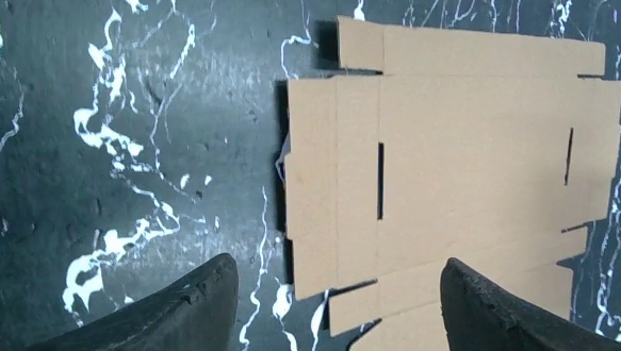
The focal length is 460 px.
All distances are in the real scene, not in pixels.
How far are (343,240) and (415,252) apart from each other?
0.061m

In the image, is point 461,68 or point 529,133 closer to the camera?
point 461,68

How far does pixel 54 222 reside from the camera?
0.213m

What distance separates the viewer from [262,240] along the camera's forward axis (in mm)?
259

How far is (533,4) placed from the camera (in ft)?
1.093

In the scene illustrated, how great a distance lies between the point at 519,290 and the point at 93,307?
1.042ft

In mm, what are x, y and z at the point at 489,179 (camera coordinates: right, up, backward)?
(134, -3, -335)

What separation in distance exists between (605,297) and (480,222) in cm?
22.0

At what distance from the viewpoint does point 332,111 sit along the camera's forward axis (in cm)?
26.6

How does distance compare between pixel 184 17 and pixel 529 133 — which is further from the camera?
pixel 529 133

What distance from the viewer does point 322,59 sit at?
26.2cm

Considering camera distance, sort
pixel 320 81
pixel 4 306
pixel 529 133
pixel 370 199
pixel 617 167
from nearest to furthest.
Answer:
pixel 4 306 < pixel 320 81 < pixel 370 199 < pixel 529 133 < pixel 617 167

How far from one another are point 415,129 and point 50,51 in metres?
0.201

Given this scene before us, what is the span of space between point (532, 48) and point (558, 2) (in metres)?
0.047

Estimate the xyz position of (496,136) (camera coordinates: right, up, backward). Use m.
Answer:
(0.137, 0.029, -0.332)

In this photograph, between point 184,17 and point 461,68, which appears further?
point 461,68

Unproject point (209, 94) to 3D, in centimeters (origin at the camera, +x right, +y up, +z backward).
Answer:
(-5.0, 4.0, -23.6)

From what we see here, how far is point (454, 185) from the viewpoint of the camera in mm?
319

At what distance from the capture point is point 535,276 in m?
0.378

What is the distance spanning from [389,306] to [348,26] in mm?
182

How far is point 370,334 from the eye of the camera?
30.2 cm

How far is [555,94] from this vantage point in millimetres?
356

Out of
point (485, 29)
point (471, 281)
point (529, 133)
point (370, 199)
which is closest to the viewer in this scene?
point (471, 281)
